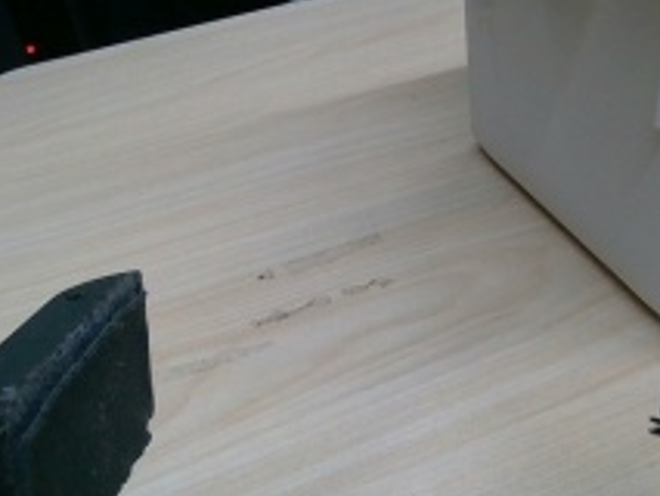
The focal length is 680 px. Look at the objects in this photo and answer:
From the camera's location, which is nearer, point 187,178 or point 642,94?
point 642,94

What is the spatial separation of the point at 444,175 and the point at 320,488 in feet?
0.542

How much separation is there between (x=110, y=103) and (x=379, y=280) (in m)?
0.243

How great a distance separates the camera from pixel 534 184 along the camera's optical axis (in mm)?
280

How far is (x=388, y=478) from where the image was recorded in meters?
0.195

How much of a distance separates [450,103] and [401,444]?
0.215m

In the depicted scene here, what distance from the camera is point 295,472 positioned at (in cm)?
20.2

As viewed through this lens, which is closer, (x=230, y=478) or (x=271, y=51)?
(x=230, y=478)

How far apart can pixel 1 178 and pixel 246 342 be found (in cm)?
20.1

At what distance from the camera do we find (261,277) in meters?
0.274

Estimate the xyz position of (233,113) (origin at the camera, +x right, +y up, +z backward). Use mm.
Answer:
(-55, 77, -389)

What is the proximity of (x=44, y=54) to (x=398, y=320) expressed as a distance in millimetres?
1221

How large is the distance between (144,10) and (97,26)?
0.711 feet

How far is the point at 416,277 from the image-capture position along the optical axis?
261 mm

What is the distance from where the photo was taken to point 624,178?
0.726ft

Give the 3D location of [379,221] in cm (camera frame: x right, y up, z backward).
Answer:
(2.2, 1.1, -29.2)

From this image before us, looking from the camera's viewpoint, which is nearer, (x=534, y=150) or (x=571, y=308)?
(x=571, y=308)

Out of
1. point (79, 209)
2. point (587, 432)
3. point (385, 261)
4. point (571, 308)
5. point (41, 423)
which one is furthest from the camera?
point (79, 209)

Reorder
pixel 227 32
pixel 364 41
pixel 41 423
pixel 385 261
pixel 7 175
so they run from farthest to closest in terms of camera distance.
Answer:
pixel 227 32 > pixel 364 41 > pixel 7 175 > pixel 385 261 > pixel 41 423

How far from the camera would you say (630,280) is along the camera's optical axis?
0.769 ft

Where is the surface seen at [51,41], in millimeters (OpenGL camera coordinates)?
(-511, 378, -1257)

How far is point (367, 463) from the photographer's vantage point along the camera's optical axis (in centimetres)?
20.0

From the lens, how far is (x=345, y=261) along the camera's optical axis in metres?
0.274
